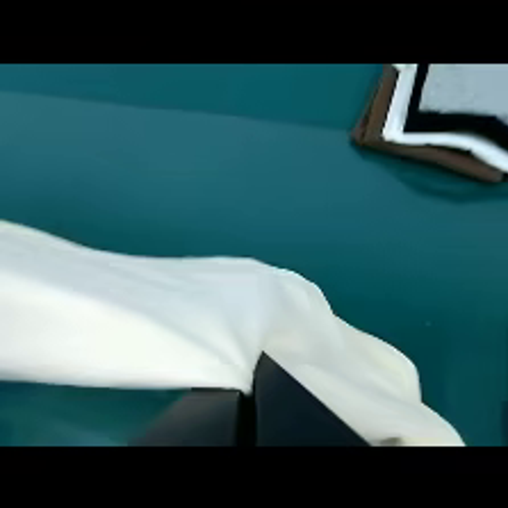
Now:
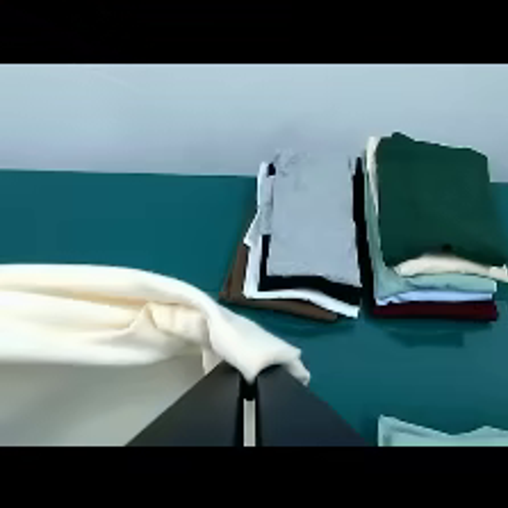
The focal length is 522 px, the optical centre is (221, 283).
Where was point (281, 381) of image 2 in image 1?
on the gripper
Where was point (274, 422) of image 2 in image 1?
on the gripper
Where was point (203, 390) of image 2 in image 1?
on the gripper
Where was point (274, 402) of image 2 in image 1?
on the gripper
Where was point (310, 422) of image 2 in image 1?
on the gripper
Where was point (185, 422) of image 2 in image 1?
on the gripper
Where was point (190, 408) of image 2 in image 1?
on the gripper
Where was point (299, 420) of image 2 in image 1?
on the gripper
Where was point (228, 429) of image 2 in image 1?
on the gripper
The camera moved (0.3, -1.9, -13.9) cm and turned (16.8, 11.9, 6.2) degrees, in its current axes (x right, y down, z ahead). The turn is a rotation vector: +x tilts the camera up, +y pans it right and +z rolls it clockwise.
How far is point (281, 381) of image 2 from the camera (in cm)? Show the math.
Match in image 1: it moves with the camera, so can't triangulate
Depth ≈ 13.7 cm
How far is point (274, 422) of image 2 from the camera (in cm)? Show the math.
Match in image 1: it moves with the camera, so can't triangulate
Depth ≈ 11.5 cm
